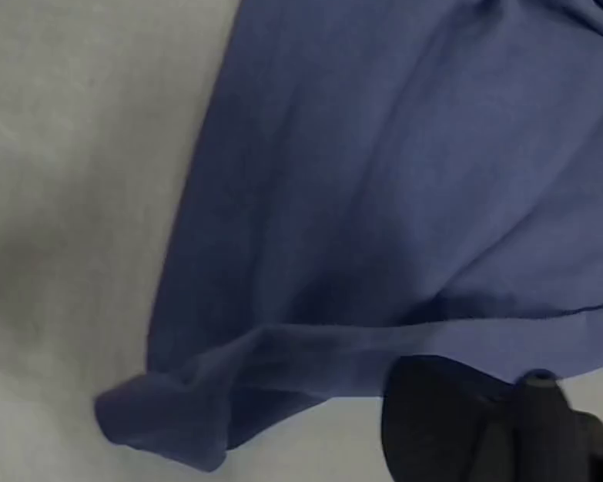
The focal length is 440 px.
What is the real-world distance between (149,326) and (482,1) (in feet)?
0.760

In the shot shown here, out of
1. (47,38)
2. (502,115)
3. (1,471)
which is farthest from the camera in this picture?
(502,115)

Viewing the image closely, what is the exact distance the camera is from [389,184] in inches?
6.86

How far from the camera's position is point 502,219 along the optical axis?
0.188 meters

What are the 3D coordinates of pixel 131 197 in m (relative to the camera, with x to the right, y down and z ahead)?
(-0.060, -0.015, 0.147)

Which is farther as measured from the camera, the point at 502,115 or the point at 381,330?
the point at 502,115

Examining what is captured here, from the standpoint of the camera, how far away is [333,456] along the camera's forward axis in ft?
0.518

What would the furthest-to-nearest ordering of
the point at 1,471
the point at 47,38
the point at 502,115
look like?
the point at 502,115
the point at 47,38
the point at 1,471

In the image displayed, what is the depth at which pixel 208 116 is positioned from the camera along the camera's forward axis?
0.159 m

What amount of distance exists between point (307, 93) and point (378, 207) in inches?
2.11

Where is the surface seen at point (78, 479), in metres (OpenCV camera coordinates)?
(-0.071, 0.089, 0.129)

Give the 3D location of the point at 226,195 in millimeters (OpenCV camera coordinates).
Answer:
(-27, -17, 157)

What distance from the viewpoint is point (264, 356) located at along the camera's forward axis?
137 millimetres

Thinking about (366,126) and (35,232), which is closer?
(35,232)

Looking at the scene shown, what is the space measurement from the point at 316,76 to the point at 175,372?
127mm

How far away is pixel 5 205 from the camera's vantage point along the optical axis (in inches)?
5.17

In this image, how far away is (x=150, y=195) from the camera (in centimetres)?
14.9

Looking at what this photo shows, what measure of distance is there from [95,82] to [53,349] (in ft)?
0.341

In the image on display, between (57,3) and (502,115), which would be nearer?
(57,3)

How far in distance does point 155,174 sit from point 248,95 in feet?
0.160

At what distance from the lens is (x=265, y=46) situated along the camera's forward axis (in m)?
0.171

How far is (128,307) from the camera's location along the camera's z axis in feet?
0.464

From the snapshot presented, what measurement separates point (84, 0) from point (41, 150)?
0.074 meters
